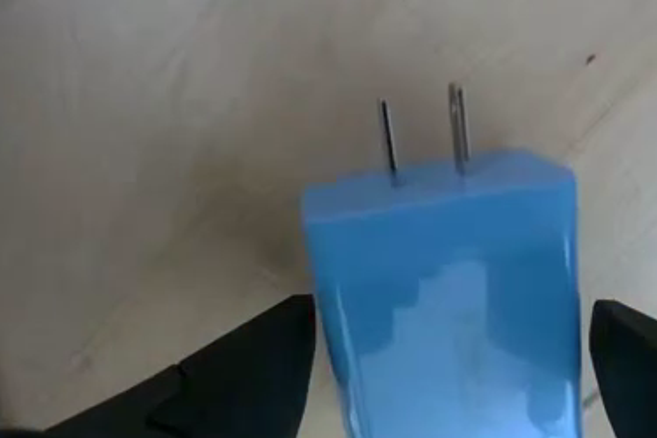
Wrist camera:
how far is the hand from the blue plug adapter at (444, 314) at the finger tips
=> 0.016 m
